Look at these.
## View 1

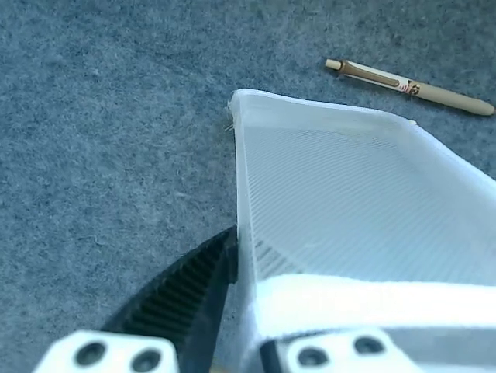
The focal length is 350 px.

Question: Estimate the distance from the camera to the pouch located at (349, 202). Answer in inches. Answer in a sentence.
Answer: The camera is separated from the pouch located at (349, 202) by 7.9 inches.

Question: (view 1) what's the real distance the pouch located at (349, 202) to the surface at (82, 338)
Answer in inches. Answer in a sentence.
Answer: The vector from the pouch located at (349, 202) to the surface at (82, 338) has a length of 6.2 inches.

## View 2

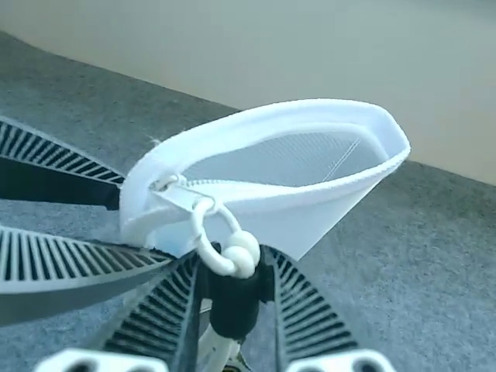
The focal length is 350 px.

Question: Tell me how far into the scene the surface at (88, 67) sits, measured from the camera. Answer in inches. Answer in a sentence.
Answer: Seen from the camera, the surface at (88, 67) lies at a depth of 23.6 inches.

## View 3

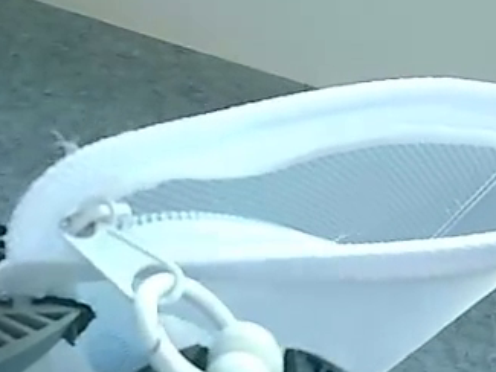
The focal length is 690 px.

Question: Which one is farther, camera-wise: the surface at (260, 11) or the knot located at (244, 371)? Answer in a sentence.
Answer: From the camera's viewpoint, the farther of the surface at (260, 11) and the knot located at (244, 371) is the surface at (260, 11).

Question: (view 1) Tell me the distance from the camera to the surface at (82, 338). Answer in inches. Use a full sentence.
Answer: The distance between the camera and the surface at (82, 338) comes out to 2.9 inches.

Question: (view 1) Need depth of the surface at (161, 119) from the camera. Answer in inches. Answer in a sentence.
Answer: Measured from the camera, the surface at (161, 119) is 11.5 inches away.

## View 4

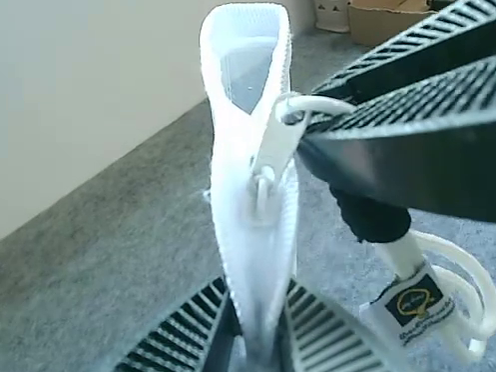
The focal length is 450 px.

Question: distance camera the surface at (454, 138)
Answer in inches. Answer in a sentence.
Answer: Seen from the camera, the surface at (454, 138) lies at a depth of 4.1 inches.

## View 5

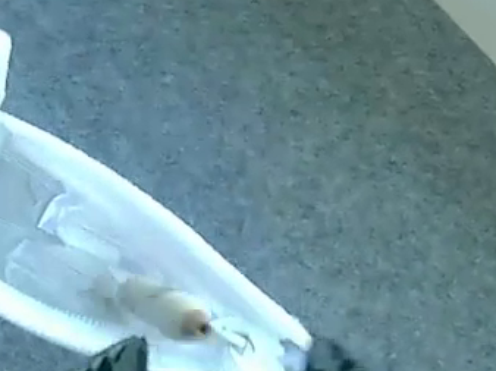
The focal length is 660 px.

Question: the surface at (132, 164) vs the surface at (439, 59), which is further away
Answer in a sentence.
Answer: Seen from the camera, of the surface at (132, 164) and the surface at (439, 59) the further one is the surface at (439, 59).

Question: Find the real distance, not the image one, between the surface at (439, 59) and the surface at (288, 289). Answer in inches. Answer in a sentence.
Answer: The surface at (439, 59) and the surface at (288, 289) sit about 8.4 inches from each other.

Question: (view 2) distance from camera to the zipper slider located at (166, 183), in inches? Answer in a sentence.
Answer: Looking through the camera, the zipper slider located at (166, 183) is about 5.6 inches away.

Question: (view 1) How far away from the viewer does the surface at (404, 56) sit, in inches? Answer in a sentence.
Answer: The range from the camera to the surface at (404, 56) is 12.4 inches.

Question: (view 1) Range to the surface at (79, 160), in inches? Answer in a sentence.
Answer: Looking through the camera, the surface at (79, 160) is about 11.0 inches away.

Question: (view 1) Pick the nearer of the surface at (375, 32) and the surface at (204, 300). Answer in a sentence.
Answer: Of the surface at (375, 32) and the surface at (204, 300), the one in front from the camera's view is the surface at (204, 300).

